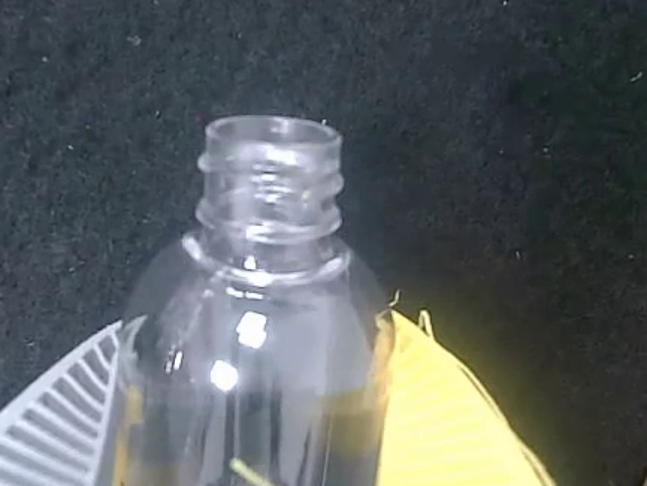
Query: From the camera, how far is the surface at (565, 232)? (Unit: mm) Answer in JSON.
Result: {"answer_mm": 156}
Query: How much distance separates the camera from the surface at (508, 365)? (Unit: mm) Answer in JSON.
Result: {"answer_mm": 155}
Query: Tell me how far into the scene the surface at (39, 231) sits, measured from the camera. (Unit: mm) Answer in JSON.
Result: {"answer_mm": 138}
Query: Estimate how far from the lens the surface at (462, 231) is. (Unit: mm) Answer in JSON.
Result: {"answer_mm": 152}
Query: Estimate the distance from the camera to the surface at (153, 48). (Unit: mm) Answer in JSON.
Result: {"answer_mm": 140}
Query: What's the z-distance of the surface at (18, 181) from the camera? (Unit: mm) Answer in JSON.
Result: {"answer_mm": 136}
Query: Tell me the distance from the camera to the surface at (14, 168). (Unit: mm) Answer in JSON.
Result: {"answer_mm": 136}
Query: Give the 3D distance separating the surface at (462, 231) and the surface at (153, 48). (Unit: mm) Answer in JSON.
Result: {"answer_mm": 77}
